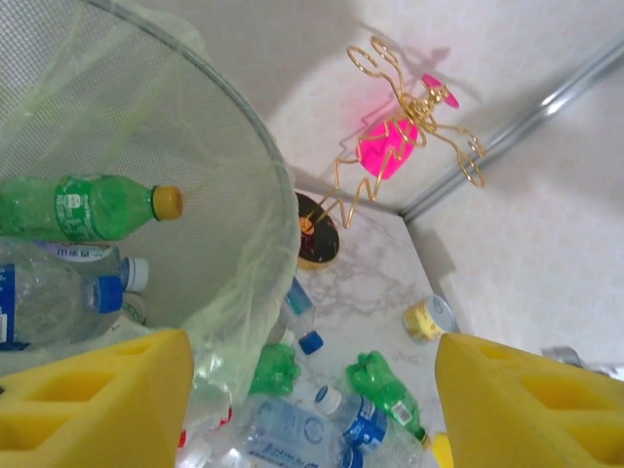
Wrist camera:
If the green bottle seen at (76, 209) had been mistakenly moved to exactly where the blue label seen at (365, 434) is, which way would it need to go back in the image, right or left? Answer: Left.
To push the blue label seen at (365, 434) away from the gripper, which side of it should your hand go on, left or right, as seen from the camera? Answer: Left.
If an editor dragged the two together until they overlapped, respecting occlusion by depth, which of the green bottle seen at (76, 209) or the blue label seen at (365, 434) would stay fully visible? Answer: The green bottle.
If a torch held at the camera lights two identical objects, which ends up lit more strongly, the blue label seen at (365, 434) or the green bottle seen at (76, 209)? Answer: The green bottle.
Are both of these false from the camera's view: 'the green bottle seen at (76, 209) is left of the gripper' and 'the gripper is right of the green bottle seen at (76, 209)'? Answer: No.
